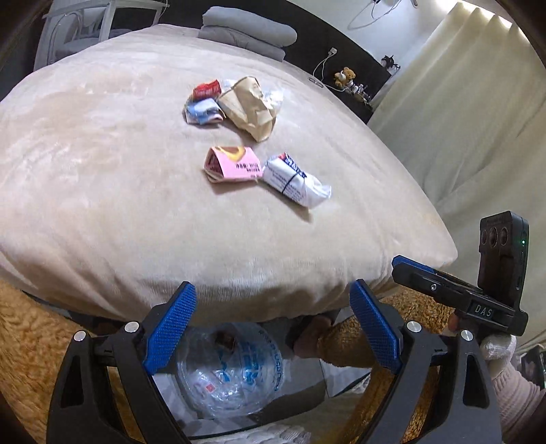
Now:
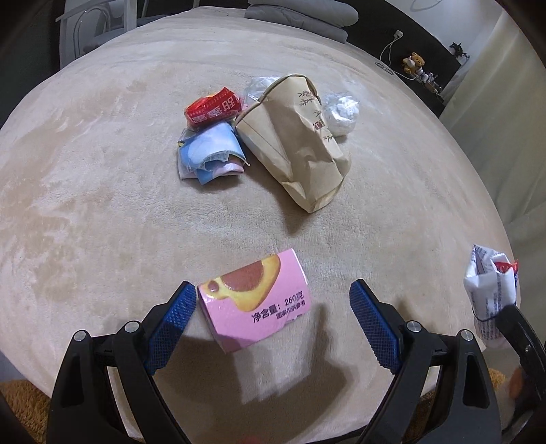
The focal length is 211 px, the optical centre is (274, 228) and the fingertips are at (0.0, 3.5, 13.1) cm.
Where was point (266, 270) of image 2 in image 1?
[239, 150]
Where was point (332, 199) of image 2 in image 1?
[268, 137]
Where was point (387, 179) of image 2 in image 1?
[301, 134]
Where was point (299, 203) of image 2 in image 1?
[251, 132]
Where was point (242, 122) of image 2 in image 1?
[222, 97]
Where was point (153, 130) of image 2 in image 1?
[164, 101]
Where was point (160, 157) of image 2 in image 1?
[173, 113]
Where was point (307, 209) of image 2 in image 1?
[256, 138]
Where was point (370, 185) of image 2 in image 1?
[290, 134]
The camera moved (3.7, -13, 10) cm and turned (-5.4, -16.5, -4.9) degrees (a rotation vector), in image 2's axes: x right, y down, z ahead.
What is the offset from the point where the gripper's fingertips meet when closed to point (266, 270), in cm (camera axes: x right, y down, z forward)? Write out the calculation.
Same point in image 1: (239, 150)
Lens distortion: small
With the camera's turn undone = (239, 150) rotated by (5.4, 16.5, 4.9) degrees = (308, 126)
Shift in y = 126 - 270 = -144 px
Pixels from centre = 126 - 228 = -102 px
Depth = (focal length × move down - pixels from centre × move ahead) / shift = (211 × (-13) - (-102) × 10) / (-144) = (-2743 - (-1020)) / (-144) = -1723 / (-144) = 12.0 cm
Right of the camera = (x - centre x) × depth / focal length = (266 - 274) × 12.0 / 211 = -0.5 cm
Down from the camera = (y - centre y) × depth / focal length = (270 - 228) × 12.0 / 211 = 2.4 cm
Offset = (right, down, depth) - fingertips = (-0.5, 2.4, 12.0) - (0.0, 3.5, 13.1) = (-0.5, -1.1, -1.1) cm
Between the fingers? maybe
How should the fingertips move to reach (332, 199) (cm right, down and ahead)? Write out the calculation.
Same point in image 1: (268, 137)
Lens distortion: too large to triangulate
Depth by eye ≈ 16.4 cm
Right of the camera ≈ 4.7 cm
Down from the camera ≈ -2.3 cm
Offset = (right, down, depth) - fingertips = (4.7, -2.3, 16.4) - (0.0, 3.5, 13.1) = (4.7, -5.8, 3.3) cm
Between the fingers? no
